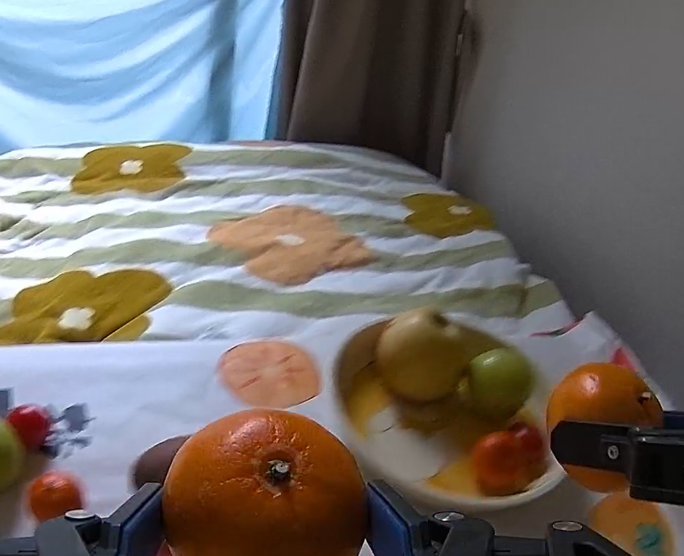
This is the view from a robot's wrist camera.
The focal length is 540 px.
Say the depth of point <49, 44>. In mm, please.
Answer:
1315 millimetres.
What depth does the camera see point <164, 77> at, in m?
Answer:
1.498 metres.
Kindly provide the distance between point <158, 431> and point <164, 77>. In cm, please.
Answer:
140.8 centimetres.
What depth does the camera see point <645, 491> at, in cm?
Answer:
14.0 centimetres.
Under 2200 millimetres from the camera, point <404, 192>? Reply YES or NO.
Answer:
YES.
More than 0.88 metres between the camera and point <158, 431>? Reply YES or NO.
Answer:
NO.
